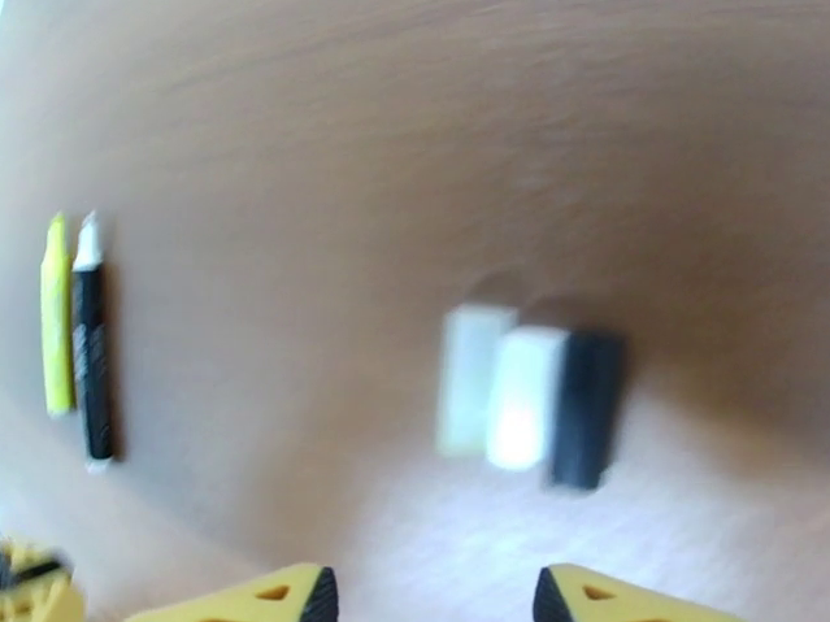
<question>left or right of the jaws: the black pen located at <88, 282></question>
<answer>left</answer>
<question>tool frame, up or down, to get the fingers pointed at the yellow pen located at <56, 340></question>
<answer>down</answer>
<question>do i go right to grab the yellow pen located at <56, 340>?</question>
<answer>No</answer>
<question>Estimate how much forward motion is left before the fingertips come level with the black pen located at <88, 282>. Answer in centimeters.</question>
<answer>15.3</answer>
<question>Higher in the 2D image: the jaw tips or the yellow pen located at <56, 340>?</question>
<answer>The yellow pen located at <56, 340></answer>
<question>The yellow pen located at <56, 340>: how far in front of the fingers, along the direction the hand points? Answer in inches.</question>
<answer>6.3</answer>
